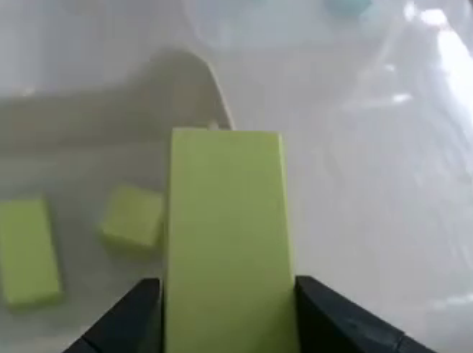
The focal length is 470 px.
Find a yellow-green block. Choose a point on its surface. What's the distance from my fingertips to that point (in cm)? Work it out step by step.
Where the fingertips would meet: pixel (237, 303), depth ≈ 10.9 cm
Yellow-green block: pixel (229, 300), depth ≈ 9.8 cm
Ahead = object depth − fingertip depth = 9.8 − 10.9 = -1.1 cm
Right of the fingertips ≈ -0.3 cm
Down from the fingertips ≈ -0.2 cm
Total distance = √(ahead² + right² + down²) = √((-1.1)² + (-0.3)² + (-0.2)²) = 1.2 cm
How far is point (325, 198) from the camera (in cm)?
31.3
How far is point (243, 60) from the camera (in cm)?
35.0
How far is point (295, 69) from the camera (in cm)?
35.4
